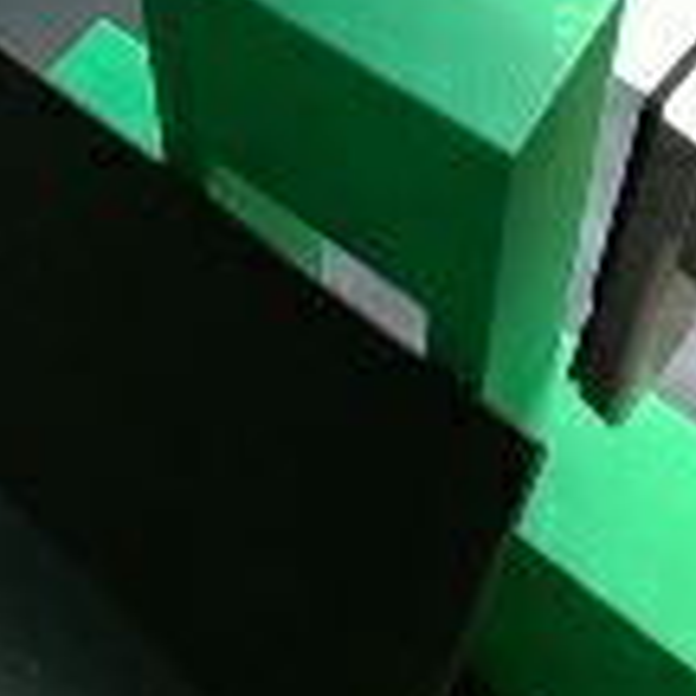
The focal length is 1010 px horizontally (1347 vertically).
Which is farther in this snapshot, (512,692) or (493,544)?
(512,692)

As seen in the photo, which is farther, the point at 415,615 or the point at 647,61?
the point at 647,61

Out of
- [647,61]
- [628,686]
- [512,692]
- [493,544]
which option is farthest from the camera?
[647,61]

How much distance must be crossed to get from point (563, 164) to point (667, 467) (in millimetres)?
47

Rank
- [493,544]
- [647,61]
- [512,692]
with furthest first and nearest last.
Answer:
[647,61] > [512,692] > [493,544]

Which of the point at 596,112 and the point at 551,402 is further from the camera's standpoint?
the point at 551,402

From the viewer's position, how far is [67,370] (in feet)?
0.533

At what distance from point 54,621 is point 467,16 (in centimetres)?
8.5

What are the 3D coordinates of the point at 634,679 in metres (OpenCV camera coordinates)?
(0.044, 0.038, 0.155)

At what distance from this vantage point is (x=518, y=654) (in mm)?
174

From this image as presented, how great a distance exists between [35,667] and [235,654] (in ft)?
0.097

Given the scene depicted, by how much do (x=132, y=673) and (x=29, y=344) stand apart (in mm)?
47

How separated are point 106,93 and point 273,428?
0.254ft

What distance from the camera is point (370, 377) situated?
5.62 inches

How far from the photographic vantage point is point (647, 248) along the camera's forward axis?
0.158 m

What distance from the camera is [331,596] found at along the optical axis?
5.65 inches

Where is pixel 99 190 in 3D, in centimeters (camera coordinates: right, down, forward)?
(-4.0, -1.9, 16.1)

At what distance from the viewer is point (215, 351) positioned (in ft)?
0.500

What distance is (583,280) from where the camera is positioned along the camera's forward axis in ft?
1.381

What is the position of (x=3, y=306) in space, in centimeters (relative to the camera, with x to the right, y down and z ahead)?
(-5.8, -0.5, 16.8)

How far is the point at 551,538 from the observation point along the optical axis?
15.6 cm

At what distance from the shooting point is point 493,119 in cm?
11.8
